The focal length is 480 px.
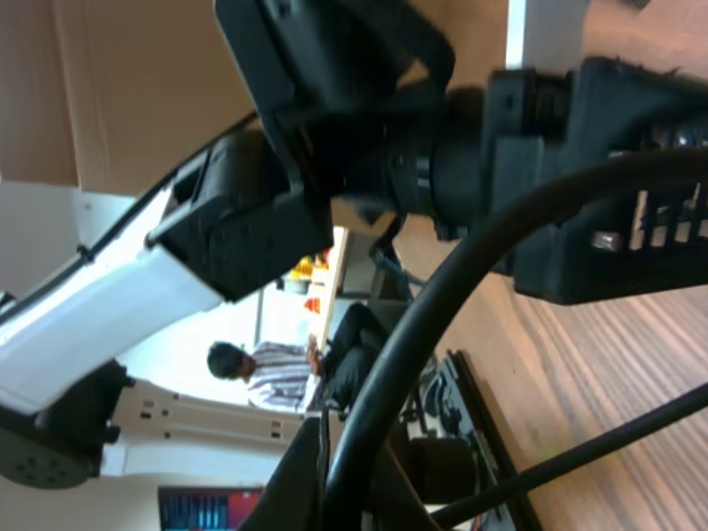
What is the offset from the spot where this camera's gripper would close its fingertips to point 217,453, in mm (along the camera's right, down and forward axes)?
(-105, 113, 278)

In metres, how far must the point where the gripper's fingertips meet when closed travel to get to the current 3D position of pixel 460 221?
0.118

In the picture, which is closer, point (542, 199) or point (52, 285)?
point (542, 199)

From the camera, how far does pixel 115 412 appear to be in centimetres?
36.0

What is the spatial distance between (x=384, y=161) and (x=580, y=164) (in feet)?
0.300

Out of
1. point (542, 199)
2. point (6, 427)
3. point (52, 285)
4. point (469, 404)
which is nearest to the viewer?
point (542, 199)

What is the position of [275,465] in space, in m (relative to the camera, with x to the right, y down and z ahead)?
(-0.064, 0.162, 0.385)

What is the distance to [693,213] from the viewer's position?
121 millimetres

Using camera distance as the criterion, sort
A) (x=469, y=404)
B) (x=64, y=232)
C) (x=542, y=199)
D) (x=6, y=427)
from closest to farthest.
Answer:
(x=542, y=199) → (x=6, y=427) → (x=469, y=404) → (x=64, y=232)

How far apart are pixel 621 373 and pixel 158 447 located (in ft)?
1.111

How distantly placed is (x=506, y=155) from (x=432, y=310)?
9.2 cm

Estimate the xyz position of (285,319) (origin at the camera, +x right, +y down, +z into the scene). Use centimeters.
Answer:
(-41.8, 32.6, 290.7)

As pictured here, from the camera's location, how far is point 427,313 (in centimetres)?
7.9

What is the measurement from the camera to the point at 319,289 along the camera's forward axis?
245.4 centimetres

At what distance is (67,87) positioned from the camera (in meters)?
0.813

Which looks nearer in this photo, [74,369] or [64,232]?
[74,369]

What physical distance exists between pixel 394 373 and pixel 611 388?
12.70 inches

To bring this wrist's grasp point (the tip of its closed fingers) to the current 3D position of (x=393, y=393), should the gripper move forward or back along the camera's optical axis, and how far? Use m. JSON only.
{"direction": "back", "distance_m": 0.018}

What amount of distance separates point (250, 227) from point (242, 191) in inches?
0.67

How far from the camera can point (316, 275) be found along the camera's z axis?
240.8cm

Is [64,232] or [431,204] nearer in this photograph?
[431,204]

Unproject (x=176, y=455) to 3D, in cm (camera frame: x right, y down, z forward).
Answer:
(-13.7, 14.6, 36.5)

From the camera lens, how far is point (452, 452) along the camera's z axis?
0.467 meters

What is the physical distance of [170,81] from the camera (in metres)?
0.815

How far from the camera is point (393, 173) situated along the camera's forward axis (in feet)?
0.669

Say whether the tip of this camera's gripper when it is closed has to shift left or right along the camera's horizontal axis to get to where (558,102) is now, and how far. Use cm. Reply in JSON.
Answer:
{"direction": "right", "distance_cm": 6.4}

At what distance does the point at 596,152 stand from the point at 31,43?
36.94 inches
